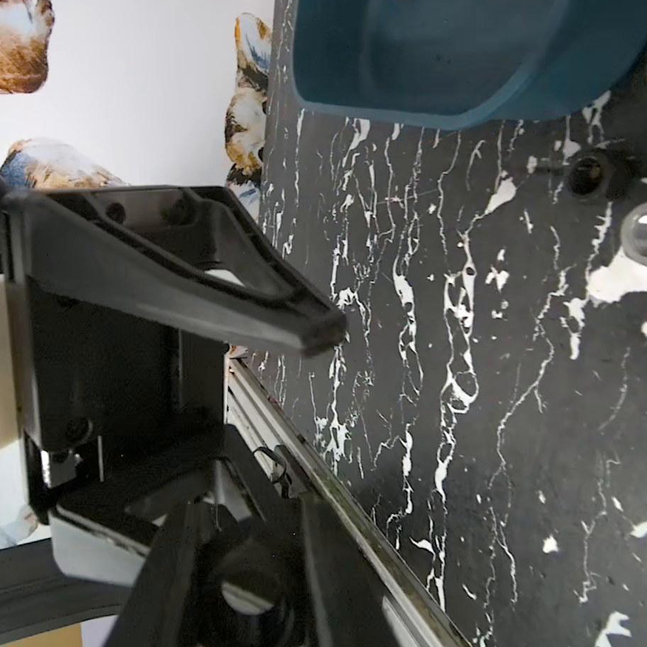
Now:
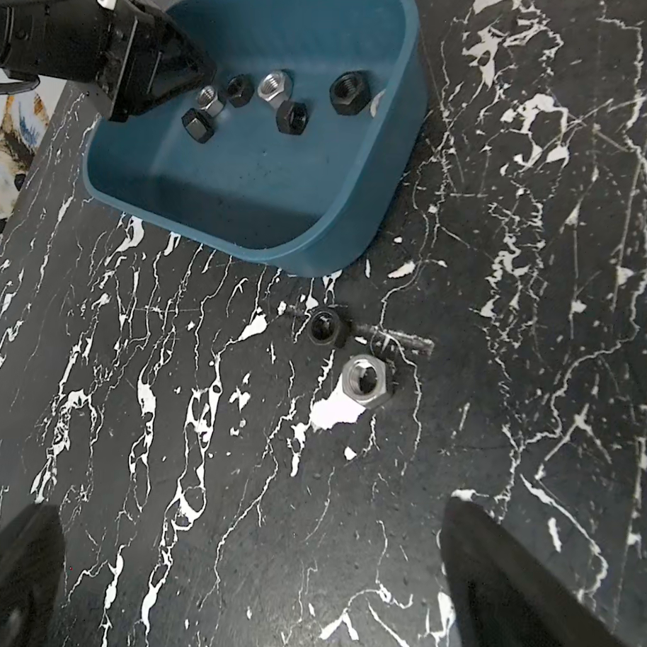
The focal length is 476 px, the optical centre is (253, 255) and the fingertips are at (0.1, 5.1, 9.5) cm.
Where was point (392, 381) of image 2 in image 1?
out of view
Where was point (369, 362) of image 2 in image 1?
out of view
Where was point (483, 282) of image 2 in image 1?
out of view
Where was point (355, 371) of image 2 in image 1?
[639, 228]
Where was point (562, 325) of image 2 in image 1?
out of view
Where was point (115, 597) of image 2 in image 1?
[411, 468]
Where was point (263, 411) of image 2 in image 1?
[527, 289]
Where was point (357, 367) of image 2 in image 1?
[639, 223]
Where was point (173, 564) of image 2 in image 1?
[456, 443]
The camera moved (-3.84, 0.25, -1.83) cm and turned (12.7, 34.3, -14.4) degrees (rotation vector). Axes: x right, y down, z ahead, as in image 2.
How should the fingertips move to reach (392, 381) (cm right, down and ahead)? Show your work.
Same point in image 1: out of view, so can't triangulate
Depth by eye ≈ 24.6 cm
Right of the camera ≈ 7.2 cm
Down from the camera ≈ 6.1 cm
Offset = (right, down, depth) − fingertips = (7.2, 6.1, 24.6) − (0.1, 5.1, 9.5) = (7.1, 1.0, 15.1) cm
Between the fingers? no
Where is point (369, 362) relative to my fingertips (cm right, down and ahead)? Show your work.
Same point in image 1: out of view, so can't triangulate
Depth by eye ≈ 24.6 cm
Right of the camera ≈ 6.0 cm
Down from the camera ≈ 5.2 cm
Offset = (right, down, depth) − fingertips = (6.0, 5.2, 24.6) − (0.1, 5.1, 9.5) = (5.9, 0.1, 15.1) cm
Between the fingers? no
